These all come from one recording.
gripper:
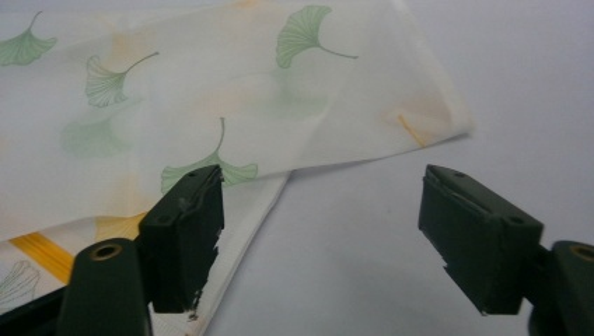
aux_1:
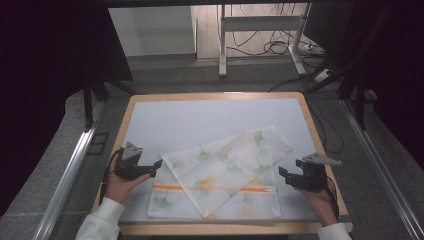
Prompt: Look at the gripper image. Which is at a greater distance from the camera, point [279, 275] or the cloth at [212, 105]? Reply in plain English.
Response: The cloth at [212, 105], it's more distant.

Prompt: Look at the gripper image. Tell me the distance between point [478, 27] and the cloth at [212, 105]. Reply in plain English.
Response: Roughly 21.0 cm in a straight line.

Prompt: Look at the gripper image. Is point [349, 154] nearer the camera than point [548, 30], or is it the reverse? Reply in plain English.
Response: Point [349, 154], it seems.

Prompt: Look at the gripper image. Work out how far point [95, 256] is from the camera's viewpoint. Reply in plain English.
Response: I'd say 6.4 cm.

